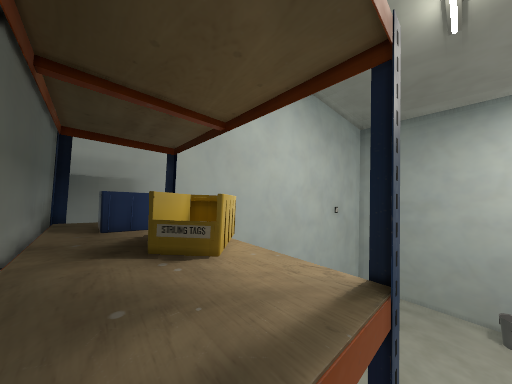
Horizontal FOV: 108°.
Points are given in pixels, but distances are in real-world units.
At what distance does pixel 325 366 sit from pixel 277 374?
3.6cm

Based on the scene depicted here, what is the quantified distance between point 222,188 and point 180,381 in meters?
1.282

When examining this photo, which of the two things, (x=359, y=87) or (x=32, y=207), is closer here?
(x=32, y=207)

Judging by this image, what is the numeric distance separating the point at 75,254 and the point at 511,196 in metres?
3.535

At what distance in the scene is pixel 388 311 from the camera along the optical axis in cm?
23.1

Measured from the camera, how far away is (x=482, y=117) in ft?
7.276

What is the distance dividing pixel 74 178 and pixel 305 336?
3.692 feet

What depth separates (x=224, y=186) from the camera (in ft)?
4.551

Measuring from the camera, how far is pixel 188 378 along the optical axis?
0.119 meters

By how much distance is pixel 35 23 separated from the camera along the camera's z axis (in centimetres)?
27.9

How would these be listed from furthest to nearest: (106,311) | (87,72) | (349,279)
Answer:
(87,72) → (349,279) → (106,311)

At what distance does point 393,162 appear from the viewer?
243 mm

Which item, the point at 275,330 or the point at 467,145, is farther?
the point at 467,145

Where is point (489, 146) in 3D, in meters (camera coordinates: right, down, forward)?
(2.694, -0.525, 2.167)

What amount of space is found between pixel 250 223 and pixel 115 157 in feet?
3.273

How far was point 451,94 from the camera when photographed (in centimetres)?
210.7

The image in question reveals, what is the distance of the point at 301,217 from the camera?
2.039 m

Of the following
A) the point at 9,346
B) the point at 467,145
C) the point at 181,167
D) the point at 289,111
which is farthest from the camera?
the point at 467,145

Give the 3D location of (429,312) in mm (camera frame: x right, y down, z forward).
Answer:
(2191, 1522, 2372)

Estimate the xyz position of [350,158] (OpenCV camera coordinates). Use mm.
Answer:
(1474, -523, 2931)

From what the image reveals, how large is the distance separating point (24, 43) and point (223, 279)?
47.9 cm

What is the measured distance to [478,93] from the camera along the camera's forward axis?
207.0 cm
